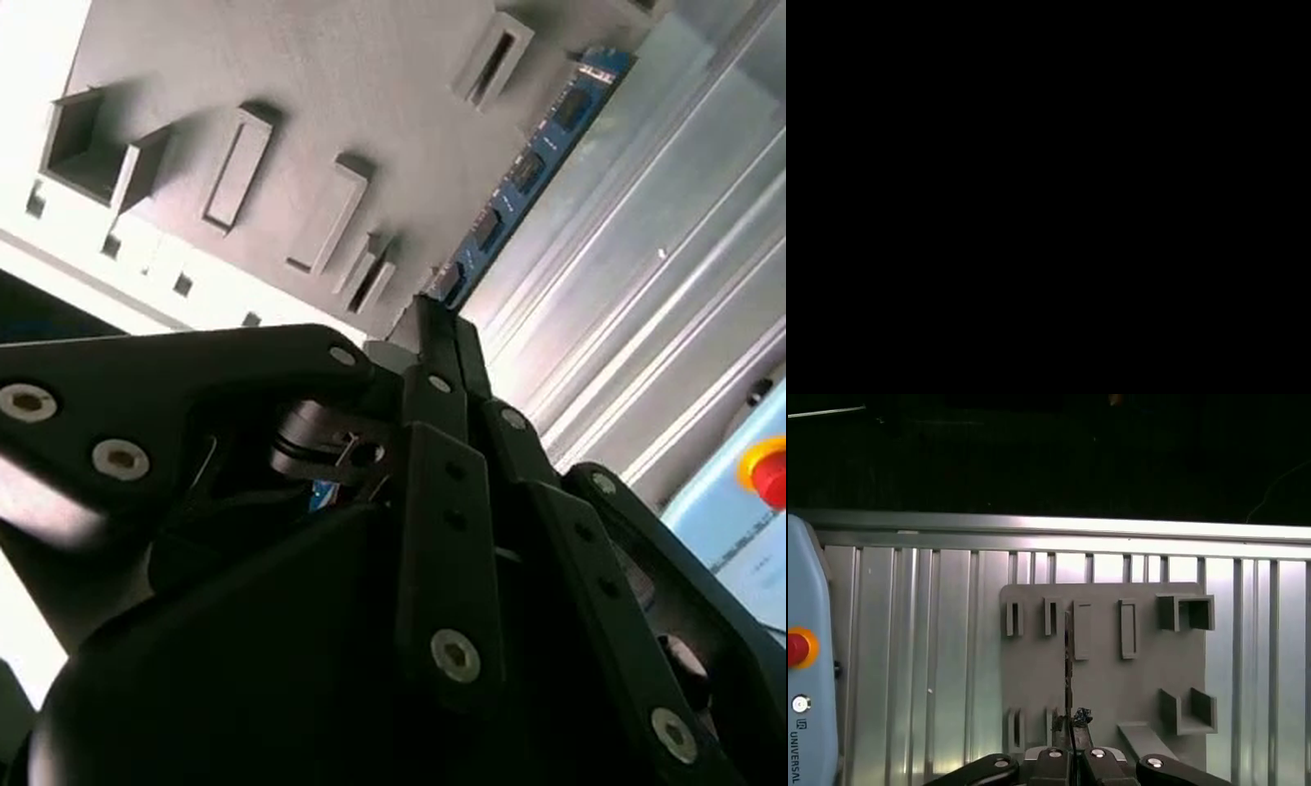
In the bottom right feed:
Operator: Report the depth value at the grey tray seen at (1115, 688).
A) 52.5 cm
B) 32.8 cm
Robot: B)
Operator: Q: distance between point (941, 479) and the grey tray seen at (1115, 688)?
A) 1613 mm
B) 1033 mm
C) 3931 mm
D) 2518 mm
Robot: B)
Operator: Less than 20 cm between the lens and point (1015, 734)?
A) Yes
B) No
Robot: B)
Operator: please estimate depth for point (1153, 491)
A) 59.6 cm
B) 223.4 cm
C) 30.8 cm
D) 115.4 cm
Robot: D)
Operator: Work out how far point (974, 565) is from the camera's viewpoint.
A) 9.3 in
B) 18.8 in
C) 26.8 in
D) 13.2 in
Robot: D)
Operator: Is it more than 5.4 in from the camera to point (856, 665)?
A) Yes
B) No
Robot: A)
